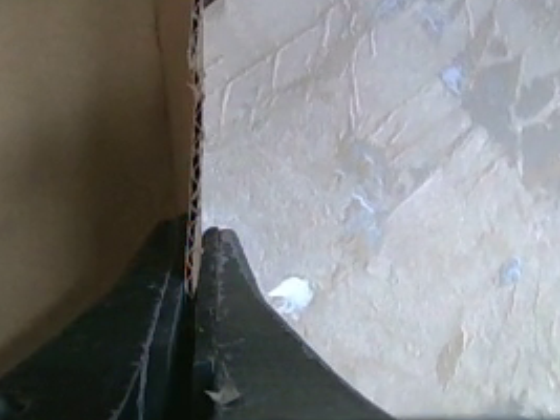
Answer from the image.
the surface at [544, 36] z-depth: 9 in
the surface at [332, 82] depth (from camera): 8 in
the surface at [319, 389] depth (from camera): 3 in
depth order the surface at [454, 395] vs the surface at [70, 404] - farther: The surface at [454, 395]
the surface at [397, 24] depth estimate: 8 in
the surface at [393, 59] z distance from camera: 8 in
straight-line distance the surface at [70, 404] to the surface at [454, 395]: 6 in
